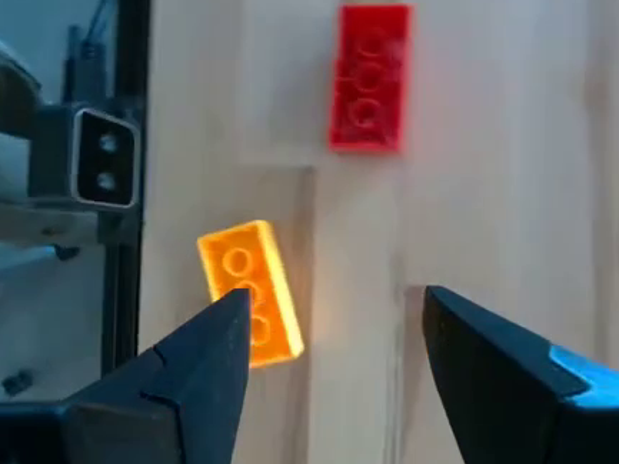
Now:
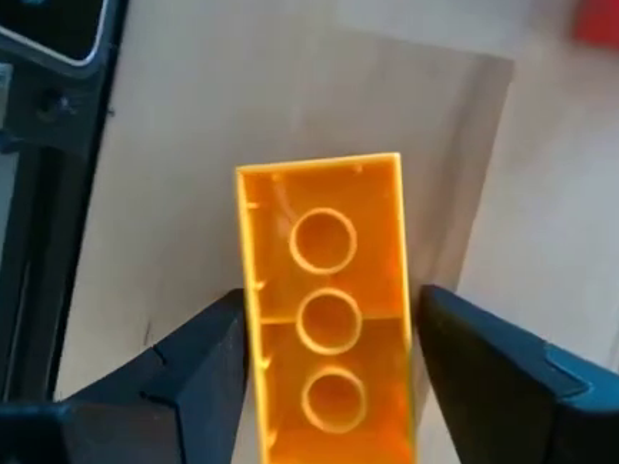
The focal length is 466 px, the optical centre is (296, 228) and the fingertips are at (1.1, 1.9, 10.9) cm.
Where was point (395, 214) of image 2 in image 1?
[264, 256]
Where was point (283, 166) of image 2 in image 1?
[218, 233]
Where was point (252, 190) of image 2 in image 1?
[208, 245]
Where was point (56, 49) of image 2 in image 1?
[119, 202]
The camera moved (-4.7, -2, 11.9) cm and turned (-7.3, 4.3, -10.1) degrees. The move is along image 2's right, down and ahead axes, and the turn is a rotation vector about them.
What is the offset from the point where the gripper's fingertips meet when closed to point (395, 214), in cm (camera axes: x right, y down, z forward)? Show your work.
Same point in image 1: (264, 256)
Lens distortion: small
Corrected for the turn = (264, 256) rotated by (7.3, -4.3, 10.1) degrees = (229, 188)
Shift in x = 229 - 395 = -166 px
Pixels from centre = 229 - 296 = -67 px
Depth = (focal length · move right - pixels from centre · move ahead) / shift = (466 · (-4.7) - (-67) · 11.9) / (-166) = (-2190.2 - (-797.3)) / (-166) = -1392.9 / (-166) = 8.4 cm
Right of the camera = (x - centre x) · depth / focal length = (395 - 296) · 8.4 / 466 = 1.8 cm
Down from the camera = (y - centre y) · depth / focal length = (214 - 228) · 8.4 / 466 = -0.3 cm
From the fingertips = (right, down, depth) - fingertips = (1.8, -0.3, 8.4) - (1.1, 1.9, 10.9) = (0.7, -2.2, -2.5) cm
Would the fingertips close on that exact spot? no
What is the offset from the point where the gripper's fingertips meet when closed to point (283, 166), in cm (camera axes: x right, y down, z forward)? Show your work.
Same point in image 1: (218, 233)
Lens distortion: small
Corrected for the turn = (218, 233) rotated by (7.3, -4.3, 10.1) degrees = (186, 156)
Shift in x = 186 - 283 = -97 px
Pixels from centre = 186 - 296 = -110 px
Depth = (focal length · move right - pixels from centre · move ahead) / shift = (466 · (-4.7) - (-110) · 11.9) / (-97) = (-2190.2 - (-1309)) / (-97) = -881.2 / (-97) = 9.1 cm
Right of the camera = (x - centre x) · depth / focal length = (283 - 296) · 9.1 / 466 = -0.3 cm
Down from the camera = (y - centre y) · depth / focal length = (166 - 228) · 9.1 / 466 = -1.2 cm
From the fingertips = (right, down, depth) - fingertips = (-0.3, -1.2, 9.1) - (1.1, 1.9, 10.9) = (-1.4, -3.1, -1.8) cm
Would the fingertips close on that exact spot? no
